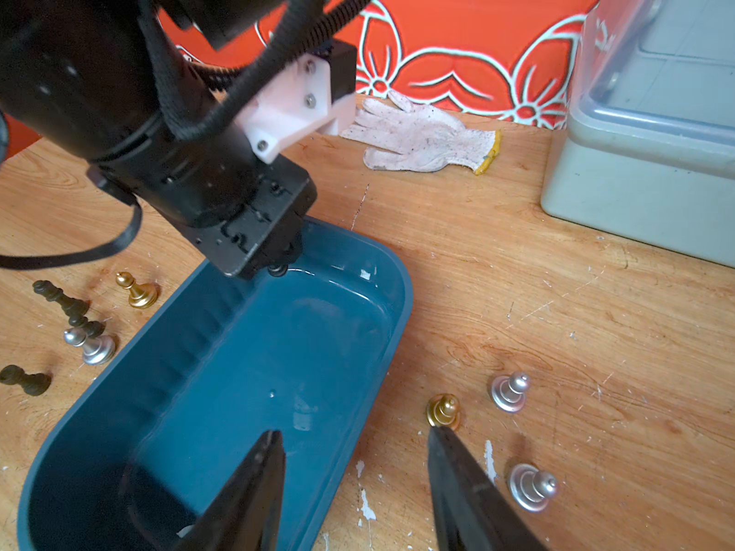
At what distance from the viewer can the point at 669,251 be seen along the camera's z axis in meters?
0.32

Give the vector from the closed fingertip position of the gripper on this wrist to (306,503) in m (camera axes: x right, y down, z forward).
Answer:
(-0.039, 0.096, 0.115)

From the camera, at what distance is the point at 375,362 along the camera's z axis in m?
0.26

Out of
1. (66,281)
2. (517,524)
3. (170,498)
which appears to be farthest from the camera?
(66,281)

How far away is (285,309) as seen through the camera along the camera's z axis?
0.959 feet

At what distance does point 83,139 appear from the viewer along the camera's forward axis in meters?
0.10

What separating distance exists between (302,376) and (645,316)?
0.993ft

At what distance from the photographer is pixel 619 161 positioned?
26.2cm

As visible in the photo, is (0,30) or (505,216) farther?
(505,216)

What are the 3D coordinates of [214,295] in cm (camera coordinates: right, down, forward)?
(-13.3, 1.6, 26.3)

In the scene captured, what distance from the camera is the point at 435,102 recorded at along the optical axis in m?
0.51

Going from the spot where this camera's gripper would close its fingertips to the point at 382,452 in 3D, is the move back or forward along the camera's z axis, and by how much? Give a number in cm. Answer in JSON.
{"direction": "forward", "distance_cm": 13.2}

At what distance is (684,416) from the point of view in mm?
238

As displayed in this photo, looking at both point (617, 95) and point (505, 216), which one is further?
point (505, 216)

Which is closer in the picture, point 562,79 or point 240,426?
point 240,426

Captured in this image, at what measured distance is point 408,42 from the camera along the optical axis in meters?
0.46

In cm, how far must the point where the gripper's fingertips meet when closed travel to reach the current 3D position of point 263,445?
2.9

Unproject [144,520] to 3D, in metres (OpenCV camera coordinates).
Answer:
(-0.150, 0.152, 0.204)

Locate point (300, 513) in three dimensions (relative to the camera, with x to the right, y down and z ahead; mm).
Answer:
(-45, 149, 209)

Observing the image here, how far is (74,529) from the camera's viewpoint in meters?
0.17

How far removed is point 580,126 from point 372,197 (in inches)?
8.19

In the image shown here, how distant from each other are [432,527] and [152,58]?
27.2 centimetres

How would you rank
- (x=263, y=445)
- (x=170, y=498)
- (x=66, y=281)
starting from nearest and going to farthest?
(x=263, y=445), (x=170, y=498), (x=66, y=281)

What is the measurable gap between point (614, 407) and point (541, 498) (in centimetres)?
9.4

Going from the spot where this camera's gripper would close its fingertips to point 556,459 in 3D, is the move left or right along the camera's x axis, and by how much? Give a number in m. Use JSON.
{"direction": "right", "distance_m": 0.135}

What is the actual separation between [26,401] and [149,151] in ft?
0.96

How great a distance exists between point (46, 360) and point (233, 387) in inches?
7.39
